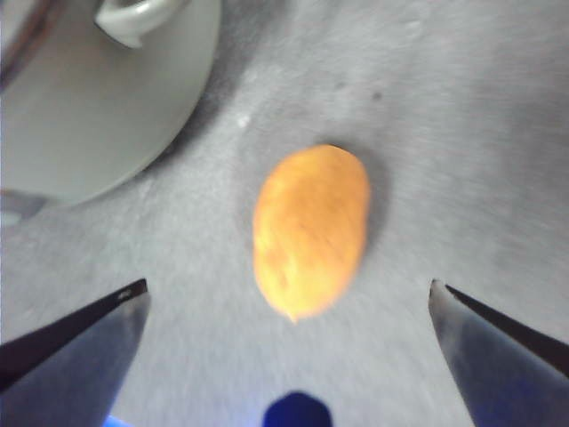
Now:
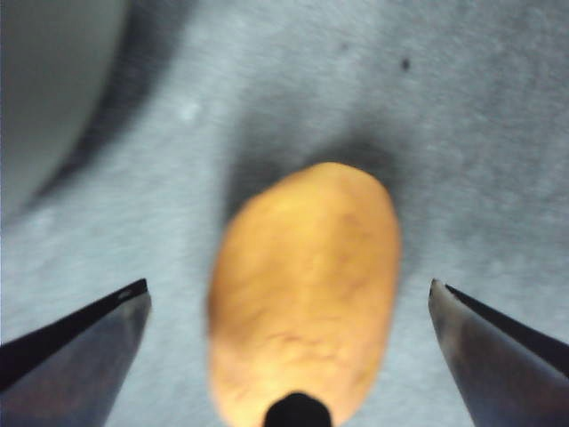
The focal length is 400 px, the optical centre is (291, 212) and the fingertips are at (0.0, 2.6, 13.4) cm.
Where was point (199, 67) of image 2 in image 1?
[251, 95]
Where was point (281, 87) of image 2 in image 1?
[301, 108]
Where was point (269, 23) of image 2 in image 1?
[296, 70]
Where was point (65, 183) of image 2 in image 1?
[161, 164]
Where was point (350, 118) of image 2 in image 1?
[342, 127]
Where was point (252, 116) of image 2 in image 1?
[282, 124]
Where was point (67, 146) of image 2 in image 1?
[166, 141]
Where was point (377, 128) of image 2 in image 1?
[359, 133]
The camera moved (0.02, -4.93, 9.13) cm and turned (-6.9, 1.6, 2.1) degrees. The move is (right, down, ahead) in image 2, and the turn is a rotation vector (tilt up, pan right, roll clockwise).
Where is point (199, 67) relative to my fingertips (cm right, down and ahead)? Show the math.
Match in image 1: (251, 95)
Lens distortion: small
Without the rotation = (251, 95) rotated by (6.9, -1.6, -2.1) degrees = (232, 42)
Shift in x = 232 - 199 = 33 px
Pixels from centre = 232 - 291 = -59 px
Depth = (focal length * move right - pixels from centre * move ahead) / shift = (400 * 0.02 - (-59) * 9.13) / 33 = (8 - (-538.67)) / 33 = 546.67 / 33 = 16.6 cm
Right of the camera = (x - centre x) * depth / focal length = (199 - 291) * 16.6 / 400 = -3.8 cm
Down from the camera = (y - centre y) * depth / focal length = (67 - 212) * 16.6 / 400 = -6.0 cm
From the fingertips = (right, down, depth) - fingertips = (-3.8, -6.0, 16.6) - (0.0, 2.6, 13.4) = (-3.8, -8.6, 3.2) cm
If I closed now, would that point be between the fingertips? no
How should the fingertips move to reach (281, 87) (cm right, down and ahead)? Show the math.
Match in image 1: (301, 108)
Lens distortion: small
Without the rotation = (301, 108) rotated by (6.9, -1.6, -2.1) degrees = (285, 55)
Shift in y = 55 - 87 = -32 px
Pixels from centre = 55 - 212 = -157 px
Depth = (focal length * move down - pixels from centre * move ahead) / shift = (400 * (-4.93) - (-157) * 9.13) / (-32) = (-1972 - (-1433.41)) / (-32) = -538.59 / (-32) = 16.8 cm
Right of the camera = (x - centre x) * depth / focal length = (281 - 291) * 16.8 / 400 = -0.4 cm
Down from the camera = (y - centre y) * depth / focal length = (87 - 212) * 16.8 / 400 = -5.2 cm
From the fingertips = (right, down, depth) - fingertips = (-0.4, -5.2, 16.8) - (0.0, 2.6, 13.4) = (-0.4, -7.8, 3.4) cm
If I closed now, would that point be between the fingertips? no
